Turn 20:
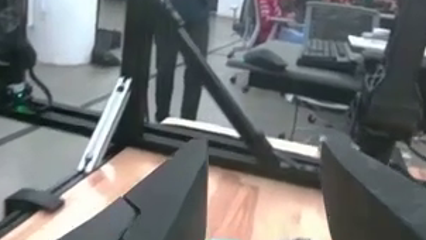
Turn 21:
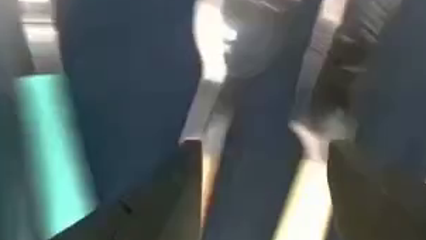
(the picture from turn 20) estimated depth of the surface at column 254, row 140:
67 cm.
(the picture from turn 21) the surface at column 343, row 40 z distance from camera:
12 cm.
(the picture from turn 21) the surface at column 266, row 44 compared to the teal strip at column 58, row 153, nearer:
The surface at column 266, row 44.
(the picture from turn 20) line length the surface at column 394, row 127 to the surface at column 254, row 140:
19 cm.
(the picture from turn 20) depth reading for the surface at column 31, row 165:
251 cm.
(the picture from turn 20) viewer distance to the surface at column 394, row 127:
60 cm.
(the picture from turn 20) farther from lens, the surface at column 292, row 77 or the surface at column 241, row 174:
The surface at column 292, row 77.
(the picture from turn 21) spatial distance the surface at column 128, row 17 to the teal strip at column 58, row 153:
5 cm.
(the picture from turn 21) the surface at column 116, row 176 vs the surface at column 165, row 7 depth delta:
2 cm.
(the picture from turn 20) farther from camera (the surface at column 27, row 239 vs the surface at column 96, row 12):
The surface at column 96, row 12.
